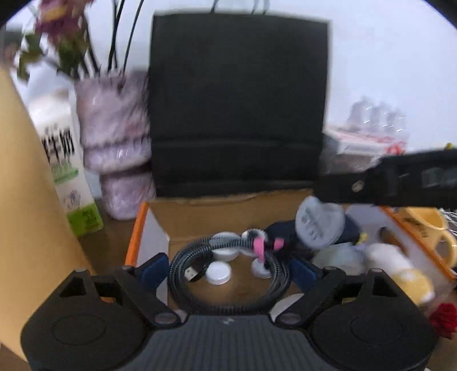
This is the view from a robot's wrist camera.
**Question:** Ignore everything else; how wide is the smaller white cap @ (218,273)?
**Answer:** 1.1 inches

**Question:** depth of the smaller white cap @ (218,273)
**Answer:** 9.0 inches

